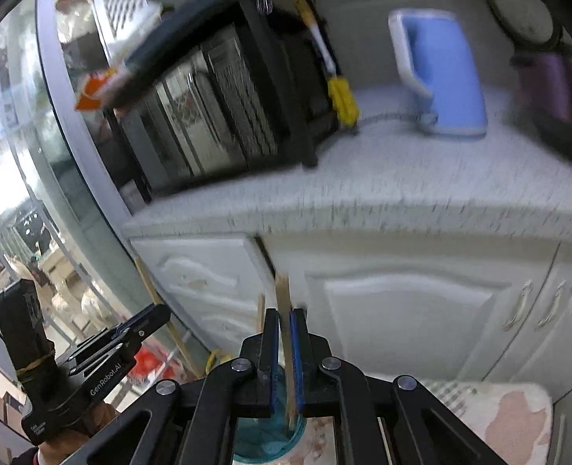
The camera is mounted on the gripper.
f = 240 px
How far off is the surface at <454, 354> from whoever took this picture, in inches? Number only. 12.9
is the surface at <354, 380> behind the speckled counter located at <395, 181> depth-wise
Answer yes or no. No.
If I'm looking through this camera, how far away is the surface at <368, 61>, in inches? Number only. 19.4
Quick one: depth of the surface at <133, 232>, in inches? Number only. 21.0
